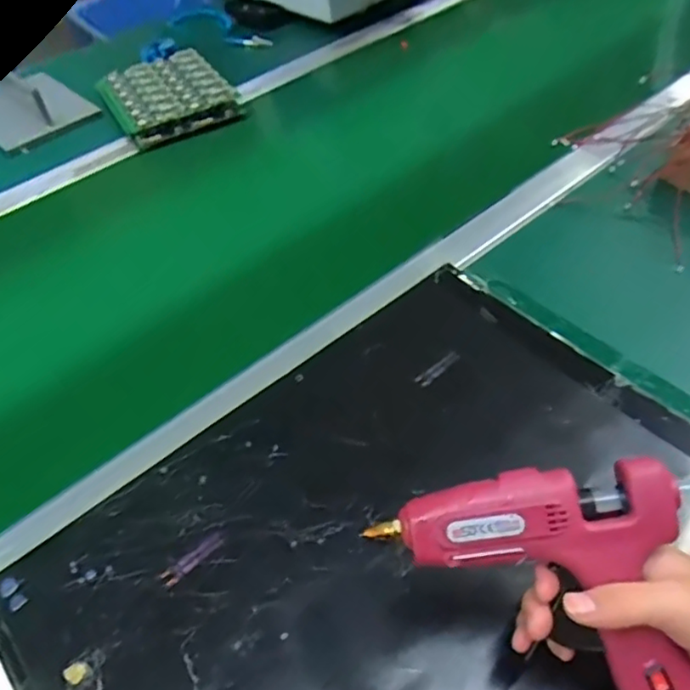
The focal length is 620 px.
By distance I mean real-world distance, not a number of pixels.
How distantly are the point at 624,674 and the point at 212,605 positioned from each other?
25.7 cm

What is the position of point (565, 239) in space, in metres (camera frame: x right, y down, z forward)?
(0.229, -0.110, 0.648)

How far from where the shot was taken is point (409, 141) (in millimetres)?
1410

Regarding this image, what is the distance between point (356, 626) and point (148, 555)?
0.518ft

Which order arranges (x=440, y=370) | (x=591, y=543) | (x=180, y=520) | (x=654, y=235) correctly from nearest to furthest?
(x=591, y=543)
(x=180, y=520)
(x=440, y=370)
(x=654, y=235)

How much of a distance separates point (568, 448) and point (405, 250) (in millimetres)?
1149

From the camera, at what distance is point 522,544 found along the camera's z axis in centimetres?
33.6

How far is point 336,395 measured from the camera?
53.5cm

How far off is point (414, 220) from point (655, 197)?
2.866 ft

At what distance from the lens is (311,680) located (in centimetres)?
39.0

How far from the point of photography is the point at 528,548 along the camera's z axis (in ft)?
1.098

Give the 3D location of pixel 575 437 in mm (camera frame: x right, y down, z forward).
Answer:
(182, 73, 491)

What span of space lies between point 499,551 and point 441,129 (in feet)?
4.009

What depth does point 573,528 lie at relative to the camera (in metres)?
0.332

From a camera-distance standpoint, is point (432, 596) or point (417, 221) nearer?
point (432, 596)

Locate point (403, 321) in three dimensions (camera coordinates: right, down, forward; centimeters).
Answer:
(5.4, -2.2, 57.4)

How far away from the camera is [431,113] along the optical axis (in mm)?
1360

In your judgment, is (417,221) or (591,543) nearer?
(591,543)

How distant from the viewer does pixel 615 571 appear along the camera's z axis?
329 mm

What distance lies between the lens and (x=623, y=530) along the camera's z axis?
328 millimetres

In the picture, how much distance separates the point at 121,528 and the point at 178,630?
0.090 meters

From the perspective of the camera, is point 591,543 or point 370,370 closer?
point 591,543

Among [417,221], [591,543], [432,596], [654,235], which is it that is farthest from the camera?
[417,221]
